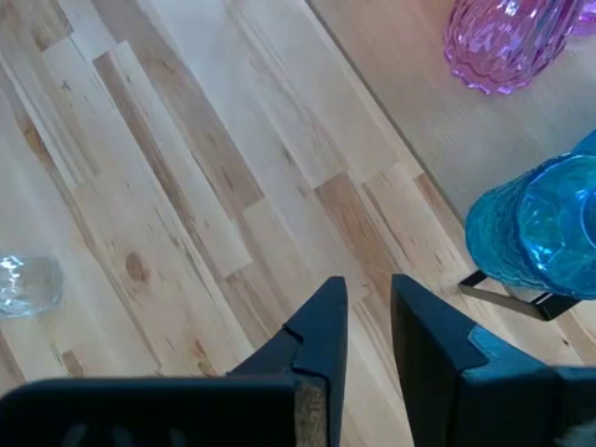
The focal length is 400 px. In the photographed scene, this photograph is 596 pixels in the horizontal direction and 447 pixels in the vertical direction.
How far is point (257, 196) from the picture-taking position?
0.42 metres

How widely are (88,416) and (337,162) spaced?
384 mm

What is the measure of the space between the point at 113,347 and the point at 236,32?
13.81 inches

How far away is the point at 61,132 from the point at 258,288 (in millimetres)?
273

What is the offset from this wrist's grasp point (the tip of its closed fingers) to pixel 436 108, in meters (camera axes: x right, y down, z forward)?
(0.070, -0.093, 0.145)

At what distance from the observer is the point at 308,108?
1.365 ft

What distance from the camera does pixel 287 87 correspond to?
0.42m

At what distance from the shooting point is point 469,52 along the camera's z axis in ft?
0.75

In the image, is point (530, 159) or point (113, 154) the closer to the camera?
point (530, 159)

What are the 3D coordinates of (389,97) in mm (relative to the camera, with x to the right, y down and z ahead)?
(60, -82, 259)

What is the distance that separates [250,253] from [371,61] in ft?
0.74

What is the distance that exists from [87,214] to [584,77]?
45.6 cm

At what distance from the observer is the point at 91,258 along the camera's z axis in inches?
17.13

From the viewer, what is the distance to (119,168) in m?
0.44

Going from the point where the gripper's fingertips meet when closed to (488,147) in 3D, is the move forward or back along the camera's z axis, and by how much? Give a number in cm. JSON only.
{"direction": "forward", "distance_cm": 13.8}

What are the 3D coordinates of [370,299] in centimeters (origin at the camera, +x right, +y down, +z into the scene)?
(7.2, 7.5, 39.1)

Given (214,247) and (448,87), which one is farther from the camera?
(214,247)

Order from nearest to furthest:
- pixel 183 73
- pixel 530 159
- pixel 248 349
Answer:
pixel 530 159
pixel 248 349
pixel 183 73

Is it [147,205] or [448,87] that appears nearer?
[448,87]

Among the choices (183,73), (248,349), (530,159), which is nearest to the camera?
(530,159)

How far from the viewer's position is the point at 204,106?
0.43 metres

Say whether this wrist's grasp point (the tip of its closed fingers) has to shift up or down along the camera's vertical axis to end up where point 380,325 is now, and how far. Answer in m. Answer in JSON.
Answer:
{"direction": "down", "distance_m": 0.082}

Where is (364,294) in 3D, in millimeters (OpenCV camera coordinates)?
(66, 70, 393)

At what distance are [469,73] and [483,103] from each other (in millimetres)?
23

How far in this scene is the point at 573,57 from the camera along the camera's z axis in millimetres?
243

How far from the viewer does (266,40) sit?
1.406 ft

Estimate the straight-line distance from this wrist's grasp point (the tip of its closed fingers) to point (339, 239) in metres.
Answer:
0.29
